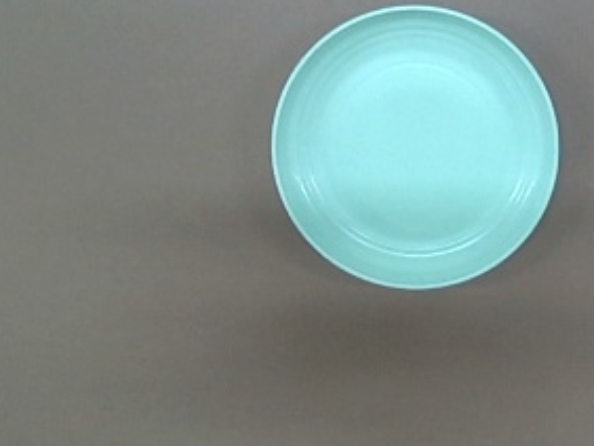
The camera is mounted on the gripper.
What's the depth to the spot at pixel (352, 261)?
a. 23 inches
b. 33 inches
a.
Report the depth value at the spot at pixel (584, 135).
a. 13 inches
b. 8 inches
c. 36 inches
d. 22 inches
d.
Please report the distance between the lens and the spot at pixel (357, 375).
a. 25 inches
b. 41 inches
a.
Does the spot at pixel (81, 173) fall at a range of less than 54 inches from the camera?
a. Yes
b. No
a.
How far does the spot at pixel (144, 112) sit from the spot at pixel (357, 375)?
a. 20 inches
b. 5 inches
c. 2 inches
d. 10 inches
d.
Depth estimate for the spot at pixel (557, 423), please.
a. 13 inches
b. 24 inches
b.
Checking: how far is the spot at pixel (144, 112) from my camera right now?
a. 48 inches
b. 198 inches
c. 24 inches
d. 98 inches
c.
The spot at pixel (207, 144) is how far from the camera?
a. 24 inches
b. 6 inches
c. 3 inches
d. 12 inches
a.
